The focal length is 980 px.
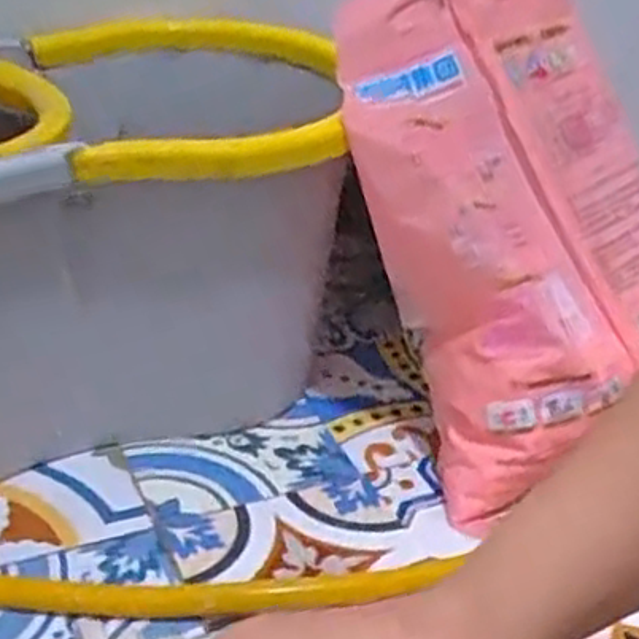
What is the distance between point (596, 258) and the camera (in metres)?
0.68

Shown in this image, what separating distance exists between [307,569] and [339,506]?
63 millimetres

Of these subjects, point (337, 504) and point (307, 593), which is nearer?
point (307, 593)

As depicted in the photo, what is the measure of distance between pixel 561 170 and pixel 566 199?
20 millimetres

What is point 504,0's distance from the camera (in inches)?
27.34

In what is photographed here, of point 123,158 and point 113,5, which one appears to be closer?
point 123,158

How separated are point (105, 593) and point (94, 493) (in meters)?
0.10

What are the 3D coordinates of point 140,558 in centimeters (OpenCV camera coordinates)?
(-11.1, 14.8, 58.7)

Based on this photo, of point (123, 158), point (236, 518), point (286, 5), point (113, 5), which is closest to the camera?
point (123, 158)

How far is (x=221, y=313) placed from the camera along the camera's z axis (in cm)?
70.5

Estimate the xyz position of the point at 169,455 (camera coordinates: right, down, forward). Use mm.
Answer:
(-105, 95, 674)

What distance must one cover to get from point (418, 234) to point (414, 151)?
0.167 feet

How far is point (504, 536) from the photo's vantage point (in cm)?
32.7

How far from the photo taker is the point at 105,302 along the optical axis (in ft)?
2.12

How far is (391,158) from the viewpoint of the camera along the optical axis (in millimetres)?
615

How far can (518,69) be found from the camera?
69.5cm

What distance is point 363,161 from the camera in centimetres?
60.5

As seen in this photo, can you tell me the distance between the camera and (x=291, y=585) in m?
0.56

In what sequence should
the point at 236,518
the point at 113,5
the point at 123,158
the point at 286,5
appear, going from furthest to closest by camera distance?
1. the point at 286,5
2. the point at 113,5
3. the point at 236,518
4. the point at 123,158

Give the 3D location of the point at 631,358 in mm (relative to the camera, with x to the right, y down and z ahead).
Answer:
(206, 27, 666)

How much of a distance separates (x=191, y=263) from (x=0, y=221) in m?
0.14

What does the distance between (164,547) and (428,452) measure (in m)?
0.21

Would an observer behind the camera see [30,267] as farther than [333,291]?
No
